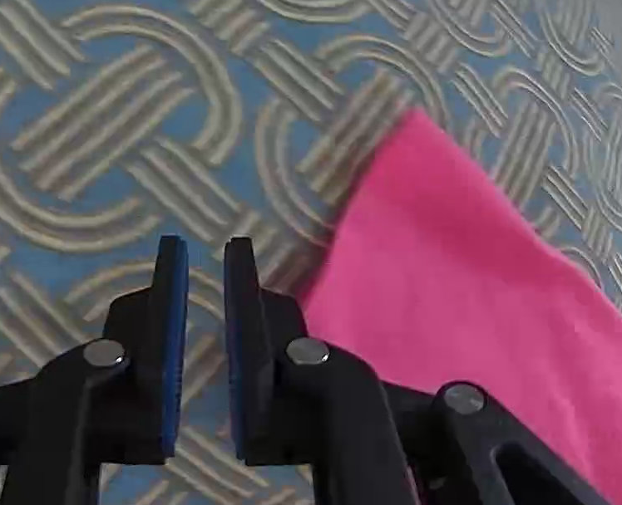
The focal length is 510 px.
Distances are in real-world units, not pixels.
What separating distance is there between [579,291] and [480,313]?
66 millimetres

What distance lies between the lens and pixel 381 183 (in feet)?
0.56

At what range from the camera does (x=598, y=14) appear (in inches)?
10.34

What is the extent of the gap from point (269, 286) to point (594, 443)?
7.22 inches

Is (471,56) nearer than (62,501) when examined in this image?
No

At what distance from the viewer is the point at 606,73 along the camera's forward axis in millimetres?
254

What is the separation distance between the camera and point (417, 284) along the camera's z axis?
0.565 feet

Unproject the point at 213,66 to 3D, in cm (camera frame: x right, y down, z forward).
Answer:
(-3.0, -5.8, 15.1)

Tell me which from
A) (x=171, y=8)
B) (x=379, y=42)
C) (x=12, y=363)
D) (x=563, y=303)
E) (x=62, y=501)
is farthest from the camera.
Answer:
(x=563, y=303)

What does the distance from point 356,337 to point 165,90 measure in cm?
9.6

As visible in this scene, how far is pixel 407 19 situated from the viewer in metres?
0.19

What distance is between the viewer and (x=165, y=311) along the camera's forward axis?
0.09 metres

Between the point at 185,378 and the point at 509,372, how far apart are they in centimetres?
12.3

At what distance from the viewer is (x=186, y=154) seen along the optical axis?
14.4 centimetres

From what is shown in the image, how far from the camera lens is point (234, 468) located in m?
0.14

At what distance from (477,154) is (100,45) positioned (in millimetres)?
146

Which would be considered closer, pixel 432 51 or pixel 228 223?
pixel 228 223

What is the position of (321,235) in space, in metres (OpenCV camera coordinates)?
(0.003, -0.005, 0.161)

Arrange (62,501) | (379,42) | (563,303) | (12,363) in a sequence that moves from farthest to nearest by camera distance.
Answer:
(563,303), (379,42), (12,363), (62,501)

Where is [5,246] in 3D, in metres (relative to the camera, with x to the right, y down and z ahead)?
(-0.079, 0.002, 0.119)

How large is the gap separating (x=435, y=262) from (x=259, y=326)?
0.327ft

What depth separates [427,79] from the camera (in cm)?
19.0

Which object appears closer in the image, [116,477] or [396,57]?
[116,477]
